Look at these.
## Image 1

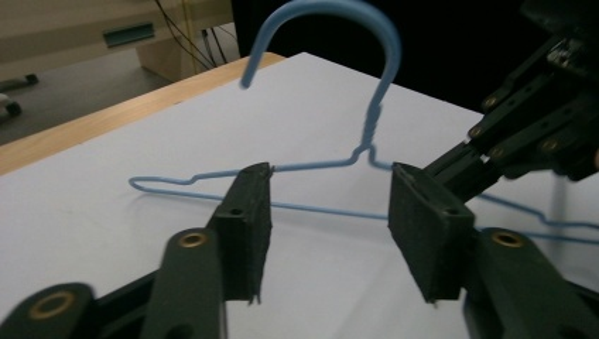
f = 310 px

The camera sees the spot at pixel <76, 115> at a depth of 54.4 inches.
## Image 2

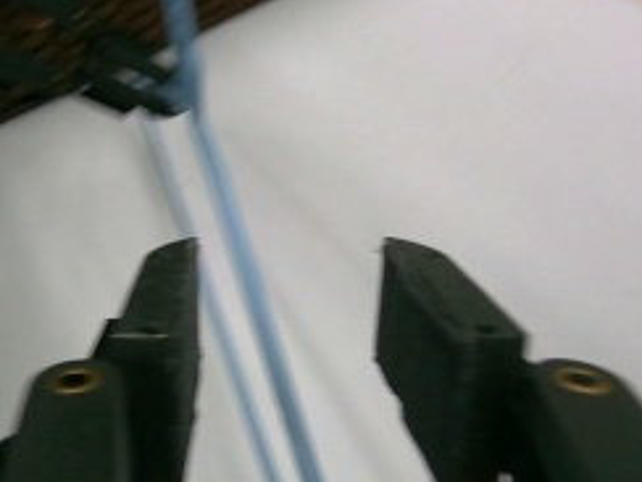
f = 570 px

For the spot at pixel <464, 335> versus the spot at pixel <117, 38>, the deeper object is the spot at pixel <117, 38>.
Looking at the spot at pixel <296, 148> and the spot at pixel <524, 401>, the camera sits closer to the spot at pixel <524, 401>.
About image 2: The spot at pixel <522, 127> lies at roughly 14.3 inches from the camera.
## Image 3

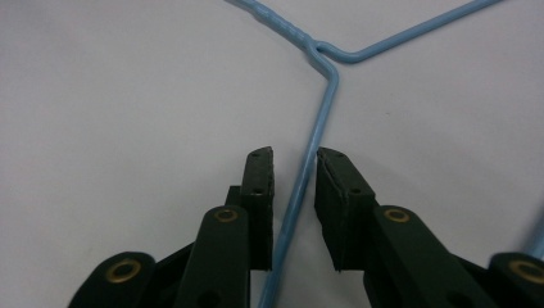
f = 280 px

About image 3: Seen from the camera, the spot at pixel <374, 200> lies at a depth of 2.7 inches.
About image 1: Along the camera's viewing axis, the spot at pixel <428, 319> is 8.3 inches out.
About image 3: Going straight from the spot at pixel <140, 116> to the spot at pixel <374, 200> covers 4.1 inches.
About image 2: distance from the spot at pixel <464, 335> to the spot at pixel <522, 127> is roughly 12.4 inches
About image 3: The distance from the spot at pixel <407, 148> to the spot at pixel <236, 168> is 2.8 inches.
